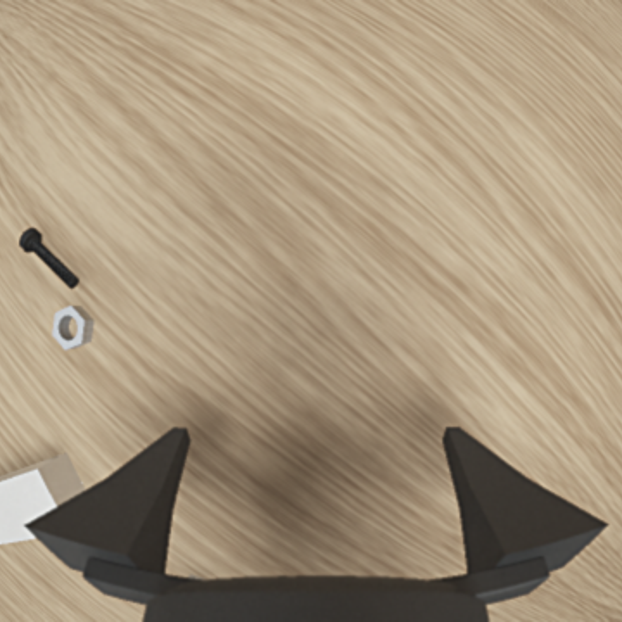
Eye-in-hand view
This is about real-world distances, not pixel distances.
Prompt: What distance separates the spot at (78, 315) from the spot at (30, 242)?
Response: 0.044 meters

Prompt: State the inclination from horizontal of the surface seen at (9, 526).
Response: 0 degrees

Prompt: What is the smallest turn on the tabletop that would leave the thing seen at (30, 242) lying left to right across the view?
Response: 36 degrees

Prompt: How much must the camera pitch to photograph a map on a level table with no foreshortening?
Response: 1 degree

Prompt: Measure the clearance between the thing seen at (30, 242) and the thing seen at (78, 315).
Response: 0.007 meters

